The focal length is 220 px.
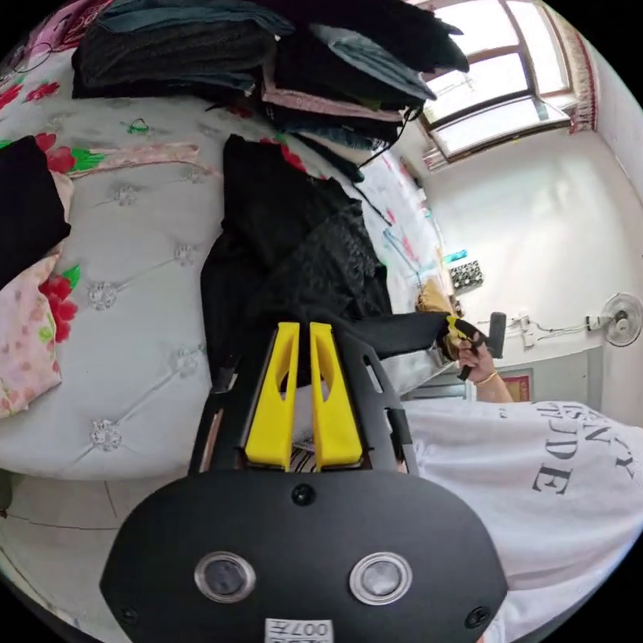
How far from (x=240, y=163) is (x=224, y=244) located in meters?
0.180

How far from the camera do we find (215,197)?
10.67 inches

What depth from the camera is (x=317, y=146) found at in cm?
51.3

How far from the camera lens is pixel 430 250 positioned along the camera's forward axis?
4.537 ft

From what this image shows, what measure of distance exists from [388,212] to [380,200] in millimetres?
64

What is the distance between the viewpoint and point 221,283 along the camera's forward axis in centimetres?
25.4

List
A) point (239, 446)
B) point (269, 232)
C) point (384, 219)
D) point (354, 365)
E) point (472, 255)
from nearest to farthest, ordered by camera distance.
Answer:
point (239, 446), point (354, 365), point (269, 232), point (384, 219), point (472, 255)

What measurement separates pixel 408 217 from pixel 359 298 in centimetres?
95.0

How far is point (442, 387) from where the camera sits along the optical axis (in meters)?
1.790

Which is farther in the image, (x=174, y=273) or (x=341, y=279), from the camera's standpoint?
(x=341, y=279)

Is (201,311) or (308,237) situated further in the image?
(308,237)

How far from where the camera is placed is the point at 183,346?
207mm

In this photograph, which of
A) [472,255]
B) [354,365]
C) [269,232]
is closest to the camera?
[354,365]

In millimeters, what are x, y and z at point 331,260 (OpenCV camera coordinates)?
(20, -120, 425)

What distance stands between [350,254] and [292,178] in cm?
21.5

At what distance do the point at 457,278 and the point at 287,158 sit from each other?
1.859 meters

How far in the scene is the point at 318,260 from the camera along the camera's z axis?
1.293 feet

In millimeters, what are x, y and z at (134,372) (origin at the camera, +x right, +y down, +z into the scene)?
(-179, 49, 162)

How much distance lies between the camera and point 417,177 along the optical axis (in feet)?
6.314

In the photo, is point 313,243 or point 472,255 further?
point 472,255

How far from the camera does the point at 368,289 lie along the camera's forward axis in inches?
20.54

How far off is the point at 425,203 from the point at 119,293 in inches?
92.31

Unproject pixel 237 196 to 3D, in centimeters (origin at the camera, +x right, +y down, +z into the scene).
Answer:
(-12.2, -18.7, 28.3)
